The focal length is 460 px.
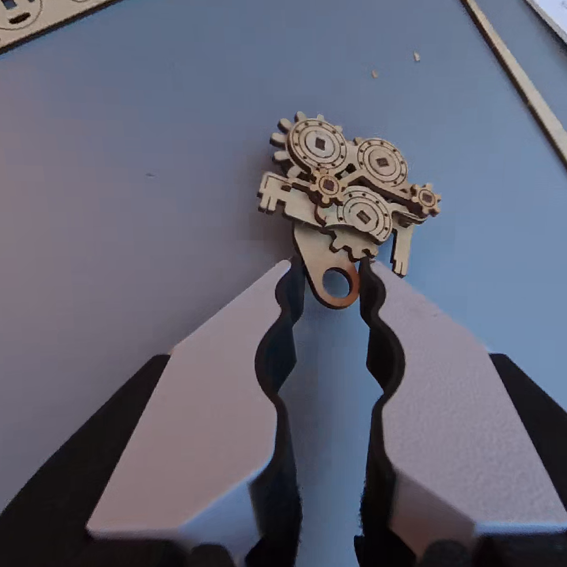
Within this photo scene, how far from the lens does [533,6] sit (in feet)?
0.61

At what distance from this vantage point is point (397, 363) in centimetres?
9.0

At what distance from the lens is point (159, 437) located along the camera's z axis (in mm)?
79

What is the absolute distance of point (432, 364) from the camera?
0.09 meters

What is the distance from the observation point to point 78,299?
0.16 m

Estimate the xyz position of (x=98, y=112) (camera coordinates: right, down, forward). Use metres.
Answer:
(-0.058, -0.056, 0.164)

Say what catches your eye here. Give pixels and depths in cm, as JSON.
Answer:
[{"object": "grey table", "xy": [80, 287], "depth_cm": 15.6}, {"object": "small wooden gear assembly", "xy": [344, 185], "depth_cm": 13.8}, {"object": "thin wooden stick", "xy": [523, 83], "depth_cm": 17.9}]

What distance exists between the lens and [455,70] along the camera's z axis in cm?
18.0

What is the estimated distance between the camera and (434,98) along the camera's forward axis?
177 millimetres

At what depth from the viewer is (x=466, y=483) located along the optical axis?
0.213ft
